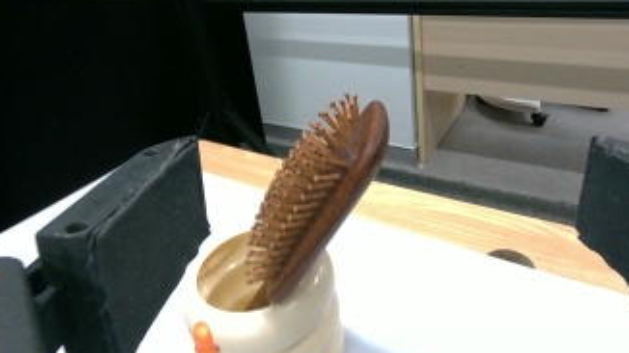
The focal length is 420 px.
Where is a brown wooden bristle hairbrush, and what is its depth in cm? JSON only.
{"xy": [330, 164], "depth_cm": 20.4}
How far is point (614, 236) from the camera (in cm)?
8.5
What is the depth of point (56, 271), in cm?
6.1
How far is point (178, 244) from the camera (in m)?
0.09
